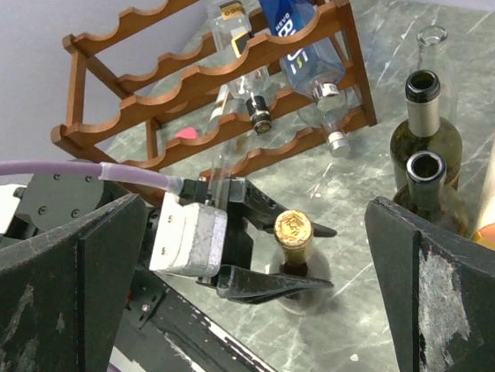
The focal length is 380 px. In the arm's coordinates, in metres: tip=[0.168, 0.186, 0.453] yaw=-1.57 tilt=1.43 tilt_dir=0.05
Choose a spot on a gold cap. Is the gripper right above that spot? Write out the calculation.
Gold cap: pixel (292, 226)
Going straight down, the gripper lands at: (381, 339)
Error right in the image ≈ -0.026 m
Error up in the image ≈ 0.047 m
Image right, in the arm's axes = (cos(yaw), sin(yaw)) = (cos(-1.57), sin(-1.57)) = (0.001, -1.000)
Image up, in the arm's axes = (-sin(yaw), cos(yaw)) = (1.000, 0.001)
Move = error right · image right + error up · image up = -0.026 · (0.001, -1.000) + 0.047 · (1.000, 0.001) = (0.047, 0.026) m
Target = tip + move = (0.168, 0.186) + (0.047, 0.026) = (0.215, 0.212) m
Length of the move = √(0.047² + 0.026²) = 0.054 m
Lined up (within 0.02 m)? 0.054 ≥ 0.02, so no
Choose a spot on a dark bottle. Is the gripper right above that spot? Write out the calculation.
Dark bottle: pixel (425, 132)
Going straight down, the gripper lands at: (381, 339)
Error right in the image ≈ 0.090 m
Error up in the image ≈ 0.155 m
Image right, in the arm's axes = (cos(yaw), sin(yaw)) = (cos(-1.57), sin(-1.57)) = (0.001, -1.000)
Image up, in the arm's axes = (-sin(yaw), cos(yaw)) = (1.000, 0.001)
Move = error right · image right + error up · image up = 0.090 · (0.001, -1.000) + 0.155 · (1.000, 0.001) = (0.155, -0.090) m
Target = tip + move = (0.168, 0.186) + (0.155, -0.090) = (0.323, 0.096) m
Length of the move = √(0.155² + (-0.090)²) = 0.179 m
Lined up (within 0.02 m)? 0.179 ≥ 0.02, so no
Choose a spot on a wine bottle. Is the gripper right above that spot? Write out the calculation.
Wine bottle: pixel (297, 261)
Going straight down, the gripper lands at: (381, 339)
Error right in the image ≈ -0.037 m
Error up in the image ≈ 0.035 m
Image right, in the arm's axes = (cos(yaw), sin(yaw)) = (cos(-1.57), sin(-1.57)) = (0.001, -1.000)
Image up, in the arm's axes = (-sin(yaw), cos(yaw)) = (1.000, 0.001)
Move = error right · image right + error up · image up = -0.037 · (0.001, -1.000) + 0.035 · (1.000, 0.001) = (0.035, 0.037) m
Target = tip + move = (0.168, 0.186) + (0.035, 0.037) = (0.203, 0.223) m
Length of the move = √(0.035² + 0.037²) = 0.051 m
Lined up (within 0.02 m)? 0.051 ≥ 0.02, so no
